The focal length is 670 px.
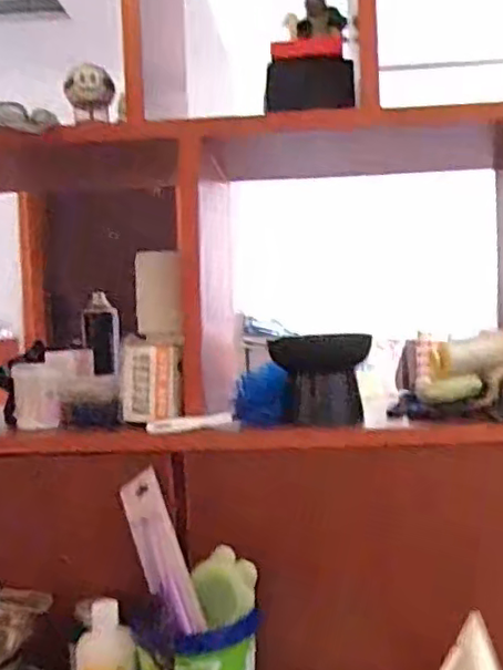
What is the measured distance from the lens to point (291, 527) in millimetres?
824

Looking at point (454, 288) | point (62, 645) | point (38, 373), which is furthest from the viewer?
point (454, 288)

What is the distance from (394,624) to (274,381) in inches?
13.09

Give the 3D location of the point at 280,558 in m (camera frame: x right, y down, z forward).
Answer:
(0.036, 0.273, 0.820)

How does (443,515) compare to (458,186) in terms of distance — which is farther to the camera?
(458,186)

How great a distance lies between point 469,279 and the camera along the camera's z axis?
46.44 inches

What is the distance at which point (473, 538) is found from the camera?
0.81m

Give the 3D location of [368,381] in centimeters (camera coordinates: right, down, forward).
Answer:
(19.9, 7.9, 113.7)

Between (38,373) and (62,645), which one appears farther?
(38,373)

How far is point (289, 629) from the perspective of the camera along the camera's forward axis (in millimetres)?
813

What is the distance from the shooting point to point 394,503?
829 mm

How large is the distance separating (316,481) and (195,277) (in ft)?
0.96

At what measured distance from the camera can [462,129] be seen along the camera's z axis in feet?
3.34

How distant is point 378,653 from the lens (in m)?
0.81

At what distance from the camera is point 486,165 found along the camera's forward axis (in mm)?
1069

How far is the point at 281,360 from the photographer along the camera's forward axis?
0.85 metres

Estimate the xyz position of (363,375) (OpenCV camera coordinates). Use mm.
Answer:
(193, 70, 1148)

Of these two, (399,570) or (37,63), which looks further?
(37,63)

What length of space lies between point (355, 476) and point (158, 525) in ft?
0.81

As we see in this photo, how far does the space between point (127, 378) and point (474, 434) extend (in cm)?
43.2

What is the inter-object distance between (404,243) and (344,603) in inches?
24.64

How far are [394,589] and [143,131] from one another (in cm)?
65.0

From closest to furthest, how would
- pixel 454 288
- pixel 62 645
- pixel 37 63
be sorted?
pixel 62 645 < pixel 454 288 < pixel 37 63
